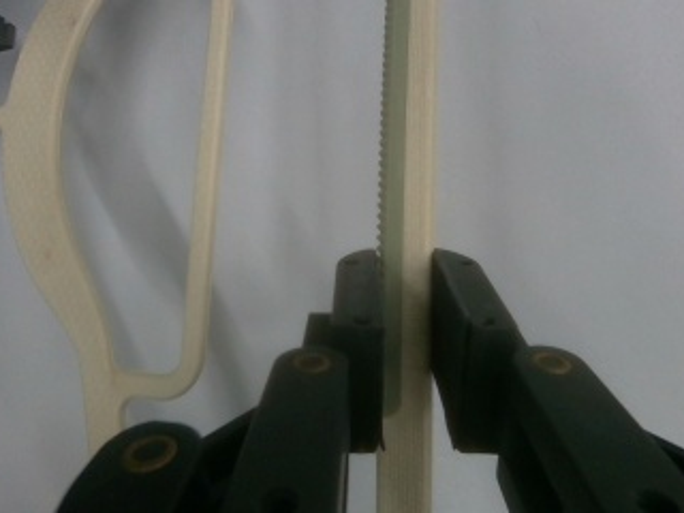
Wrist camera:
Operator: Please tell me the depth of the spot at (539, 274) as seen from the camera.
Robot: 0.176 m
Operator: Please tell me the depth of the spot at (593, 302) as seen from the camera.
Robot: 0.177 m
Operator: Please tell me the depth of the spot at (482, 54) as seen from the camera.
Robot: 0.177 m
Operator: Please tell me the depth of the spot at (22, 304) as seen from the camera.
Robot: 0.166 m
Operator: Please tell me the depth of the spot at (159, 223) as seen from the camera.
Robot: 0.169 m
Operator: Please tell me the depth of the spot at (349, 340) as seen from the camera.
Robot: 0.072 m
